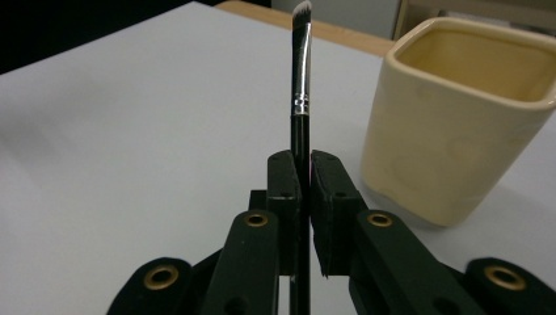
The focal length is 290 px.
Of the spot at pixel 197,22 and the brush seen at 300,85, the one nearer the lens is the brush seen at 300,85.
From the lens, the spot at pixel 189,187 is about 25 centimeters away.
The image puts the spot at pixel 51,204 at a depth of 24 centimeters.
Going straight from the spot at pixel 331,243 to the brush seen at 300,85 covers 5 centimeters.
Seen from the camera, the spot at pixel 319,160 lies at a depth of 9 centimeters.
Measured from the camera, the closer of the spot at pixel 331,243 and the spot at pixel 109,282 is the spot at pixel 331,243.
